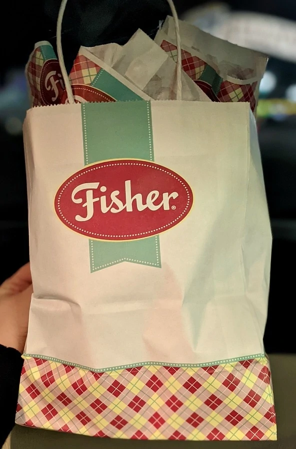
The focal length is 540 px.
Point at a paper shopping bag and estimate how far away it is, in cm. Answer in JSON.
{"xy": [146, 273], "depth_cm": 41.0}
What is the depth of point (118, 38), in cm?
48.5
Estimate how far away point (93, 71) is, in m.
0.425
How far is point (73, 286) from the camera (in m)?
0.412
